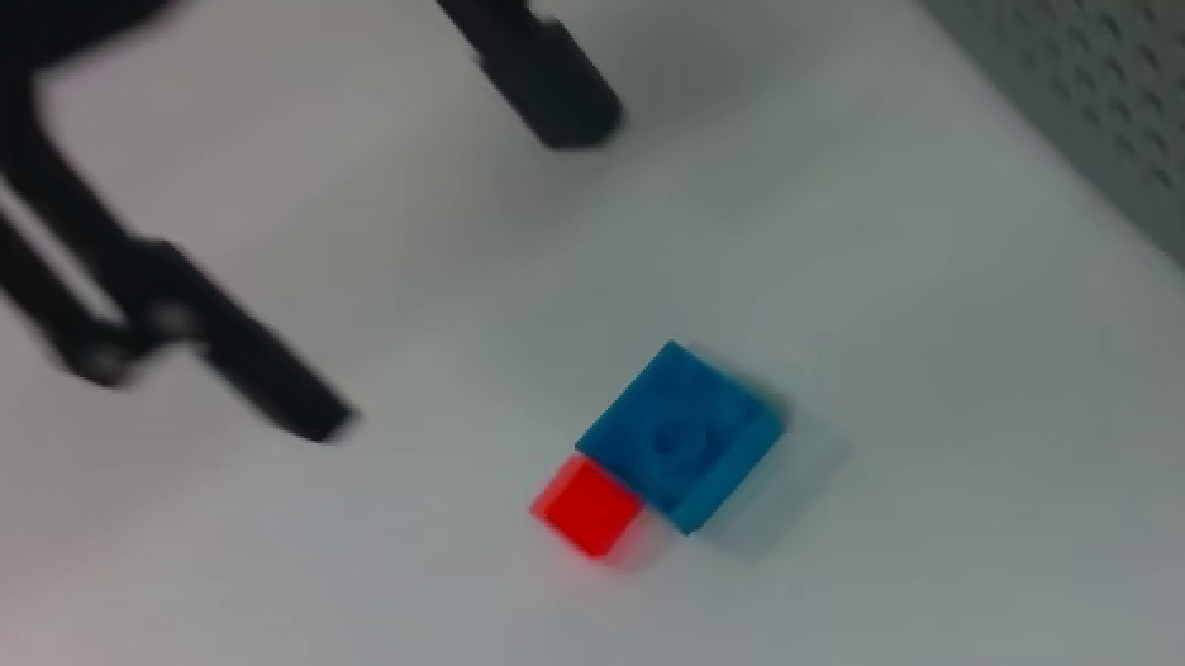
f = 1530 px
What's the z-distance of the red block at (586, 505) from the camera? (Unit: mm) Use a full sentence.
The z-distance from the camera to the red block at (586, 505) is 322mm.
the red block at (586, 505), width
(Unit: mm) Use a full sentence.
The breadth of the red block at (586, 505) is about 18mm.
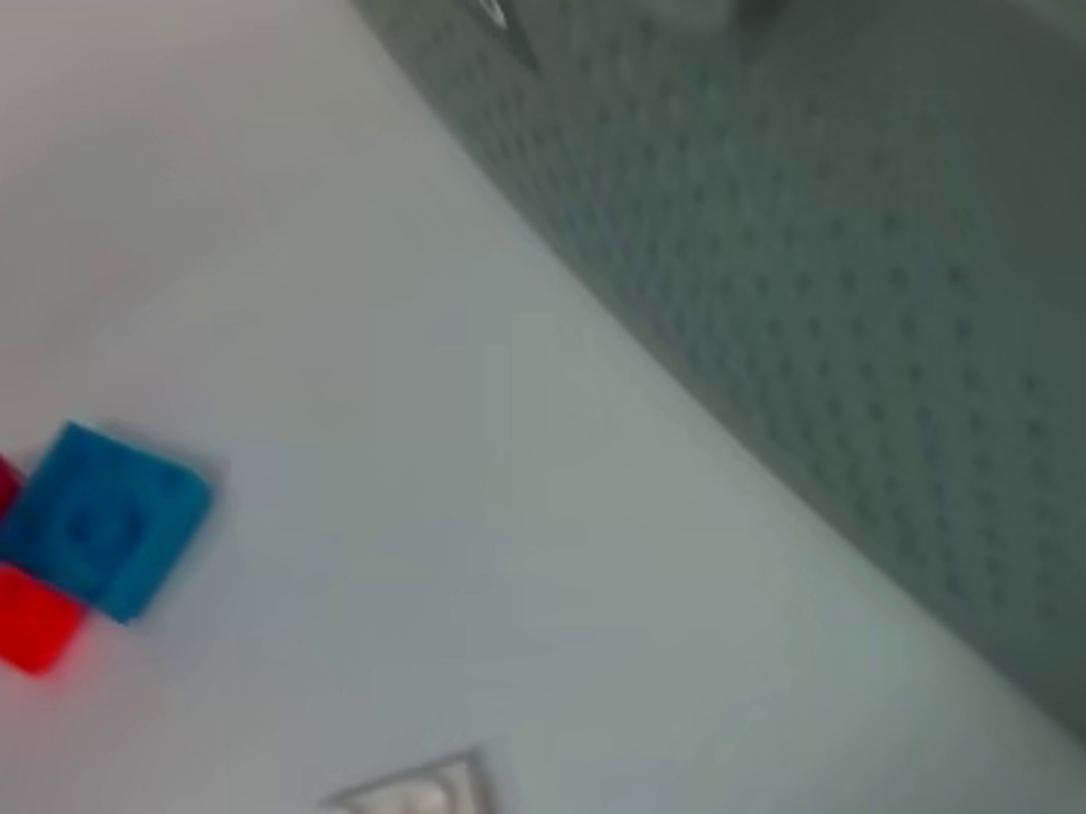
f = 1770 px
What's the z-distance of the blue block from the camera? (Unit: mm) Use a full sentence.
The z-distance from the camera to the blue block is 347mm.
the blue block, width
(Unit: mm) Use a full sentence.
The breadth of the blue block is about 34mm.
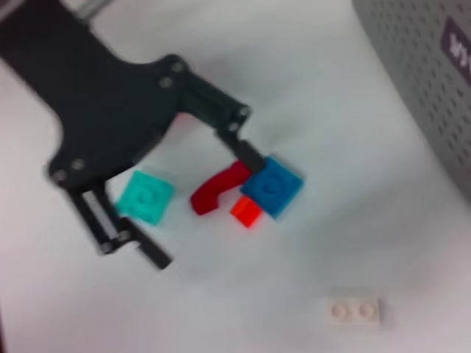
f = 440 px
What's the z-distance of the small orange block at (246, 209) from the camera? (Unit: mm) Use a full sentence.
The z-distance from the camera to the small orange block at (246, 209) is 299mm.
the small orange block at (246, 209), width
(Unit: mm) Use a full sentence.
The breadth of the small orange block at (246, 209) is about 17mm.
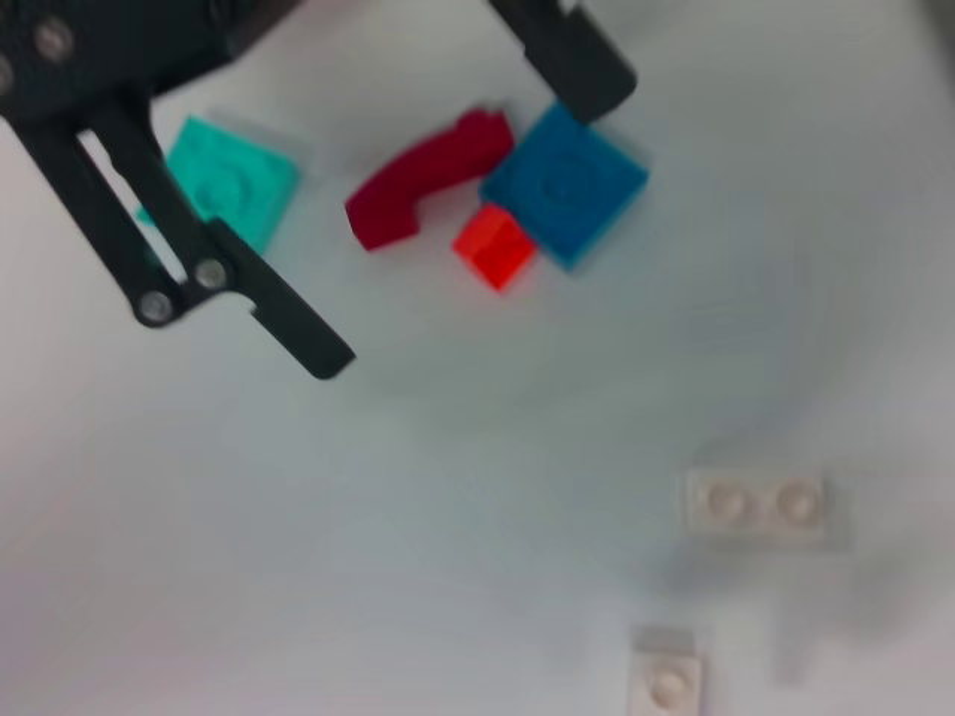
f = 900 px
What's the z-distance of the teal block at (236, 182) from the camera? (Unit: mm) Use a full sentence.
The z-distance from the camera to the teal block at (236, 182) is 241mm.
